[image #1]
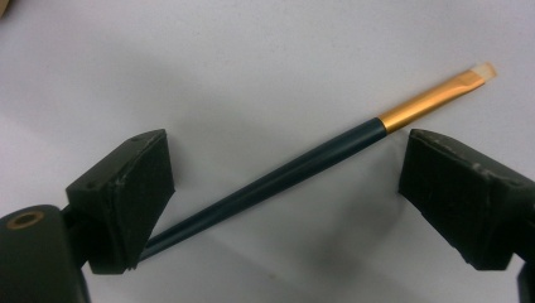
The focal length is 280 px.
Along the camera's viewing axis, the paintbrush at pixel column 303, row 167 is 92 millimeters out.
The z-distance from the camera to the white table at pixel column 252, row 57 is 93 millimeters.
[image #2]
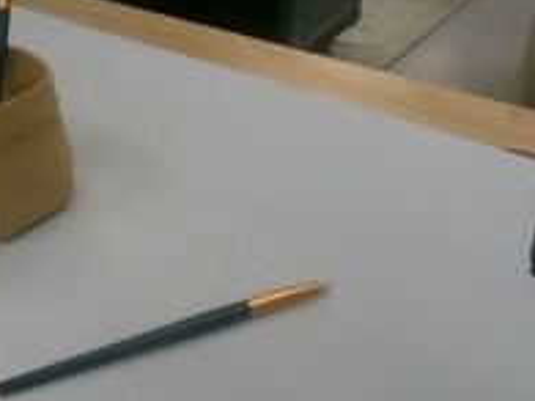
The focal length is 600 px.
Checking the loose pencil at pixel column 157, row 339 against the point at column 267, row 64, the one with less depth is the loose pencil at pixel column 157, row 339.
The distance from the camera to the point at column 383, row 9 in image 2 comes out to 2499 millimeters.
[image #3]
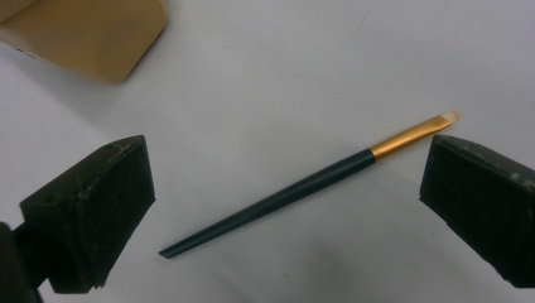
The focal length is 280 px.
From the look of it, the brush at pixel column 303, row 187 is 123 millimeters from the camera.
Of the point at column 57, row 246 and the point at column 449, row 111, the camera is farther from the point at column 449, row 111.
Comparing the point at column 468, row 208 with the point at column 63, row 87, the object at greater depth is the point at column 63, row 87.
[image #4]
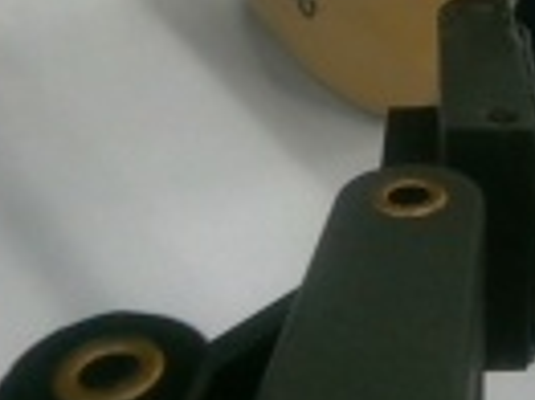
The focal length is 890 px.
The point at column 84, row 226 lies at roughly 207 millimeters from the camera.
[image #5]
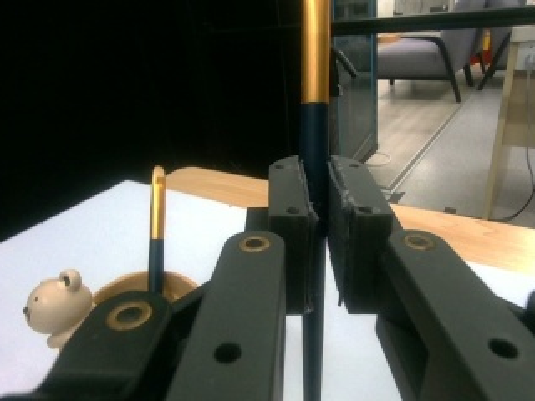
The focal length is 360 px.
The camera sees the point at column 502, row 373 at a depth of 43 millimeters.
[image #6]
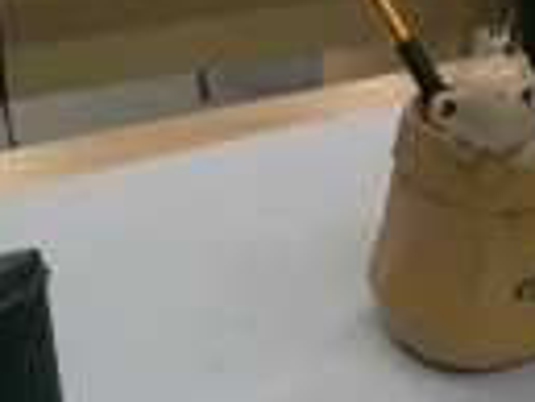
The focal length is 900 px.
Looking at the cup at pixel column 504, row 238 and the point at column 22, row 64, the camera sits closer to the cup at pixel column 504, row 238.
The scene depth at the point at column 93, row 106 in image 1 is 95 millimeters.
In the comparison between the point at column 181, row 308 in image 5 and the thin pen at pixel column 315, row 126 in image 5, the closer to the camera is the point at column 181, row 308 in image 5.
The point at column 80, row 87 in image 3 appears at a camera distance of 149 millimeters.
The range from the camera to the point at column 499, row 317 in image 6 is 274 millimeters.
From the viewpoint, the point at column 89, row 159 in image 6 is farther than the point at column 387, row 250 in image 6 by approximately 215 millimeters.
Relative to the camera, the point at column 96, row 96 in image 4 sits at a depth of 234 millimeters.
